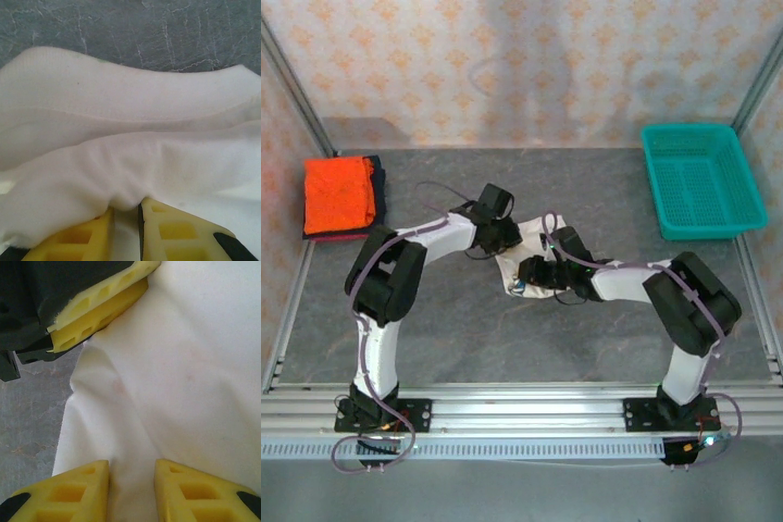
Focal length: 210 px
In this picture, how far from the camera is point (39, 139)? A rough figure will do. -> Depth: 9 cm.
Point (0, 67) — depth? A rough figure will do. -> Maybe 8 cm.
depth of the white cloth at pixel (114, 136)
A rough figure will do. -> About 10 cm from the camera.
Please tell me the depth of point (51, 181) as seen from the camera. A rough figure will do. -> It's about 7 cm away.
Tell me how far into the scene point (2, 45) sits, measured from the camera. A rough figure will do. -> 8 cm from the camera.
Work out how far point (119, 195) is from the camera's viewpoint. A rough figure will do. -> I'd estimate 9 cm.
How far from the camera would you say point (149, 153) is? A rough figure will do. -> That's 10 cm.
